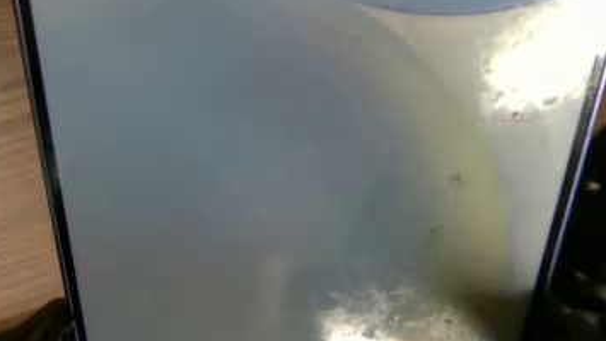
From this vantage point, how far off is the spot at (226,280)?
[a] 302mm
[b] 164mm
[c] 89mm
c
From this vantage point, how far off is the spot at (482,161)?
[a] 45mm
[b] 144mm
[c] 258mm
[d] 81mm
d
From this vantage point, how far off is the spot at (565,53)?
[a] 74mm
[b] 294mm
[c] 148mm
a
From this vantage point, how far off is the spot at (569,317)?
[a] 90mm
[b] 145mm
a
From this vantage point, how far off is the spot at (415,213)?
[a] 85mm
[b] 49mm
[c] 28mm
a
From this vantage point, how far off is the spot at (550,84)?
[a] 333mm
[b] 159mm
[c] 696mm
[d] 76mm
d
